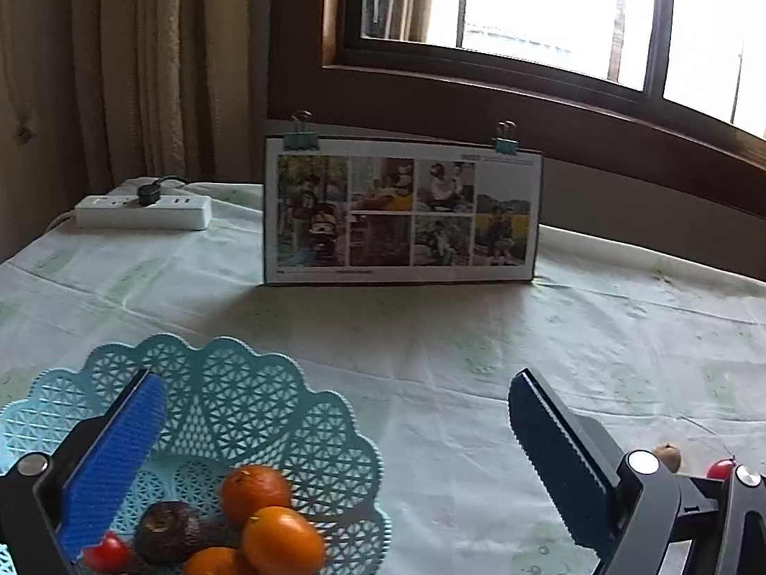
How much is the width of the photo collage board near x=352, y=210? Reply in plain English. -> Roughly 139 mm.
How far does the camera sit from the photo collage board near x=352, y=210? Reply in plain English. -> It's 411 mm away.
What's the distance to the small red tomato near x=112, y=557 from the camera position? Reply in plain English. -> The depth is 152 mm.
